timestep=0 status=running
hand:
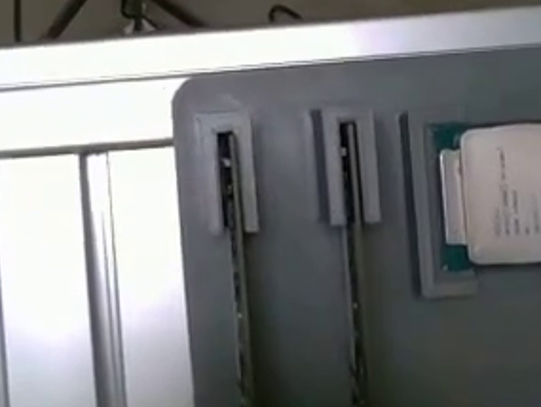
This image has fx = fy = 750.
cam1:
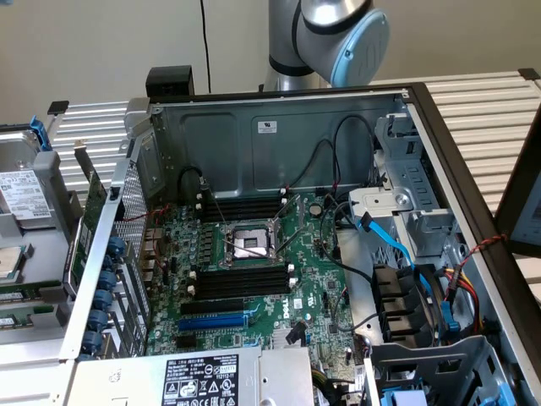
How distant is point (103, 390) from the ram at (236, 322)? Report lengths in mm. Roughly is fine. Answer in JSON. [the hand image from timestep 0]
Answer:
{"answer_mm": 52}
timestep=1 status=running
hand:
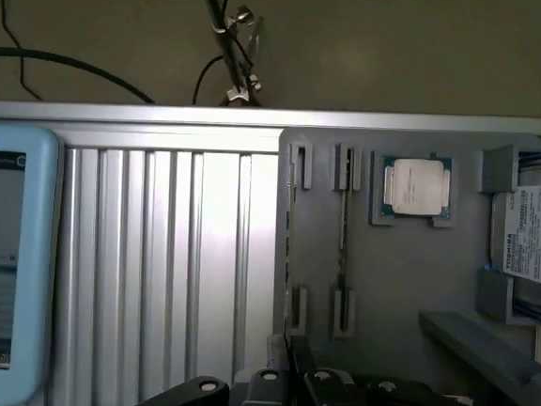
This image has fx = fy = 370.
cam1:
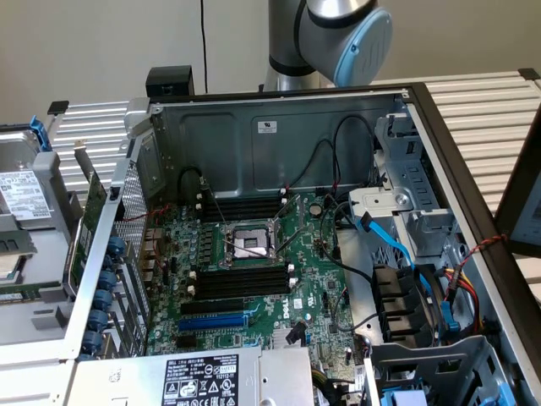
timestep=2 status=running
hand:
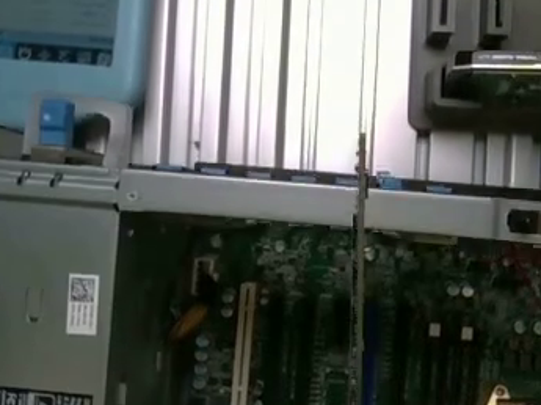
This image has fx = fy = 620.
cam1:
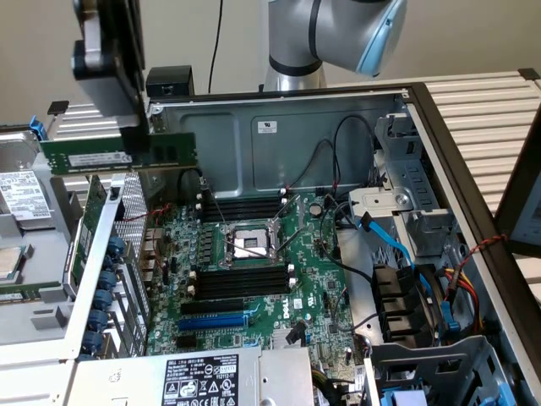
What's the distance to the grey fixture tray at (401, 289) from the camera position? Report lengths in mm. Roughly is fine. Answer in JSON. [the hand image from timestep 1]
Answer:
{"answer_mm": 298}
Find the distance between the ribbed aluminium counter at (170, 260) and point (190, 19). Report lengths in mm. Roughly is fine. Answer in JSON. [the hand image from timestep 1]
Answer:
{"answer_mm": 1080}
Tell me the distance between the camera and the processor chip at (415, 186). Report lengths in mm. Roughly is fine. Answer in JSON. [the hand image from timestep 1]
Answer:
{"answer_mm": 285}
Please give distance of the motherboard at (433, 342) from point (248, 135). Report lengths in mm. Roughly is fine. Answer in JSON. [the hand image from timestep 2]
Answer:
{"answer_mm": 187}
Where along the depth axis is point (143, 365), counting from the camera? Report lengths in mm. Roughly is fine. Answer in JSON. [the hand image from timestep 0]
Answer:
{"answer_mm": 250}
